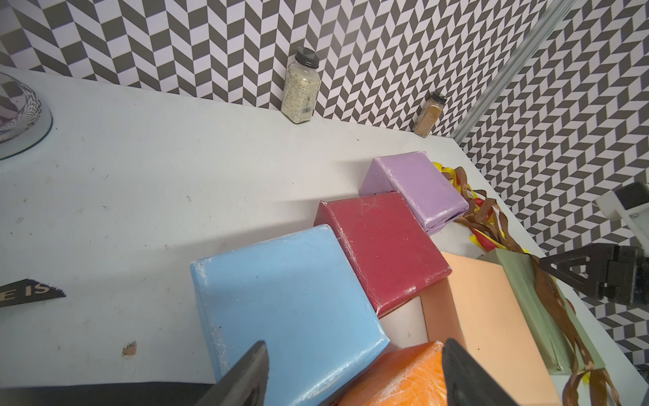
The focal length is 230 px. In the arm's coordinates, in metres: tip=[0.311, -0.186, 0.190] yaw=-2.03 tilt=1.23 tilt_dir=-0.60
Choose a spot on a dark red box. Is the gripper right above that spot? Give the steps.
Dark red box: at (397, 261)
Spot straight below the gripper: (283, 378)
Gap right in the image: about 0.119 m
Gap up in the image: about 0.114 m
Image right, in the arm's axes = (cos(yaw), sin(yaw)) = (cos(-2.03), sin(-2.03)) = (-0.443, -0.896)
Image up, in the arm's axes = (-sin(yaw), cos(yaw)) = (0.896, -0.443)
Move = gap right * image right + gap up * image up = 0.119 * (-0.443, -0.896) + 0.114 * (0.896, -0.443) = (0.049, -0.157) m
Target = tip + move = (0.311, -0.186) + (0.049, -0.157) = (0.360, -0.343) m
Length of the move = sqrt(0.049^2 + (-0.157)^2) = 0.164 m
Lined up (within 0.02 m)? 0.164 >= 0.02, so no
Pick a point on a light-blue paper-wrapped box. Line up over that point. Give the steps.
Light-blue paper-wrapped box: at (280, 292)
Spot straight below the gripper: (283, 378)
Gap right in the image: about -0.011 m
Gap up in the image: about 0.059 m
Image right, in the arm's axes = (cos(yaw), sin(yaw)) = (cos(-2.03), sin(-2.03)) = (-0.443, -0.896)
Image up, in the arm's axes = (-sin(yaw), cos(yaw)) = (0.896, -0.443)
Move = gap right * image right + gap up * image up = -0.011 * (-0.443, -0.896) + 0.059 * (0.896, -0.443) = (0.058, -0.016) m
Target = tip + move = (0.311, -0.186) + (0.058, -0.016) = (0.369, -0.202) m
Length of the move = sqrt(0.058^2 + (-0.016)^2) = 0.060 m
Lined up already (within 0.02 m)? 0.060 >= 0.02, so no
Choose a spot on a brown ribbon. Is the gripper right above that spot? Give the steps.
Brown ribbon: at (546, 288)
Spot straight below the gripper: (283, 378)
Gap right in the image: about 0.414 m
Gap up in the image: about 0.135 m
Image right, in the arm's axes = (cos(yaw), sin(yaw)) = (cos(-2.03), sin(-2.03)) = (-0.443, -0.896)
Image up, in the arm's axes = (-sin(yaw), cos(yaw)) = (0.896, -0.443)
Move = gap right * image right + gap up * image up = 0.414 * (-0.443, -0.896) + 0.135 * (0.896, -0.443) = (-0.062, -0.431) m
Target = tip + move = (0.311, -0.186) + (-0.062, -0.431) = (0.249, -0.617) m
Length of the move = sqrt((-0.062)^2 + (-0.431)^2) = 0.435 m
Lined up (within 0.02 m)? 0.435 >= 0.02, so no
